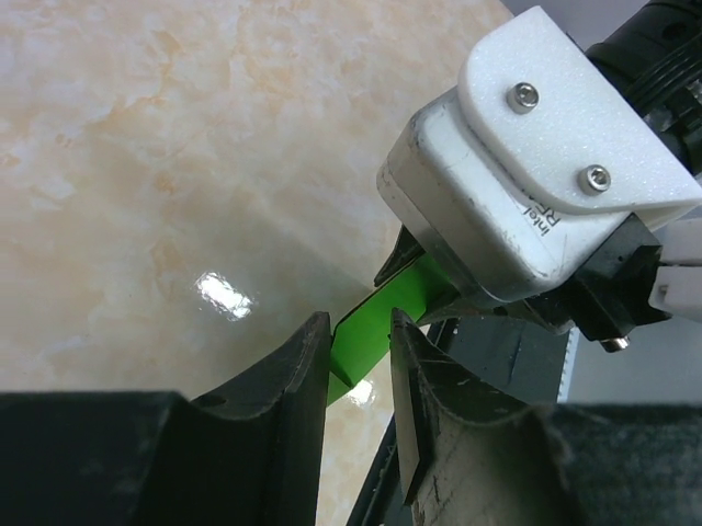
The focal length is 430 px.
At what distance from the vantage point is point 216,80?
30.8 cm

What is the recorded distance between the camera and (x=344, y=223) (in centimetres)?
32.3

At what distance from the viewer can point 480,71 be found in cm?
7.7

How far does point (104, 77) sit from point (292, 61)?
0.142m

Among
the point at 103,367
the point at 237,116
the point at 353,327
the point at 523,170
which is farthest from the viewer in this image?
the point at 237,116

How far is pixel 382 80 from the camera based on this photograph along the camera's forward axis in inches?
15.66

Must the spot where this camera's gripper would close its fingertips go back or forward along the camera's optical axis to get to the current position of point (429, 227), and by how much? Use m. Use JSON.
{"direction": "back", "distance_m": 0.061}

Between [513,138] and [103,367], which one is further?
[103,367]

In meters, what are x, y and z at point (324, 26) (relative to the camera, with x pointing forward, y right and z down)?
(0.383, -0.029, -0.213)

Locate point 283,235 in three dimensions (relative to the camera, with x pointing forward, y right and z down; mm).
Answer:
(294, -50, -20)

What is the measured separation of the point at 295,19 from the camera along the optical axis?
369 mm

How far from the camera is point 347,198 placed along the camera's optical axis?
13.03 inches

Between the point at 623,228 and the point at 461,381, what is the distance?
41 millimetres

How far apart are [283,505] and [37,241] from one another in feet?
0.728

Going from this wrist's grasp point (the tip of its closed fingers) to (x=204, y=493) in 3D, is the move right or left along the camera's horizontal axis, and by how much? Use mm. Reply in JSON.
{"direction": "left", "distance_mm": 17}

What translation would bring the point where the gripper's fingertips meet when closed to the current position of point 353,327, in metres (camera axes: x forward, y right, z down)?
(0.030, -0.002, 0.007)

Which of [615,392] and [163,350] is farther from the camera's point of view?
[615,392]

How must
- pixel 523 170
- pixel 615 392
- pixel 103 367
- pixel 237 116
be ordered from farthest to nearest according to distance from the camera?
pixel 615 392, pixel 237 116, pixel 103 367, pixel 523 170

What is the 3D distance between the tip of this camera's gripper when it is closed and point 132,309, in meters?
0.150

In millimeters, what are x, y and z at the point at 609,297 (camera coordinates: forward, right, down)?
(77, 46, 6)

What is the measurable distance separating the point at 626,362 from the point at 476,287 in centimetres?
43.1

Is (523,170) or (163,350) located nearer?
(523,170)

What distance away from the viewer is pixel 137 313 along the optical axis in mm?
234

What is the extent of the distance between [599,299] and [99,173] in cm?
26.5

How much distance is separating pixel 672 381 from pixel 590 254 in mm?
453

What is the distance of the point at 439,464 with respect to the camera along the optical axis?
2.36 inches

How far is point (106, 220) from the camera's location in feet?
0.793
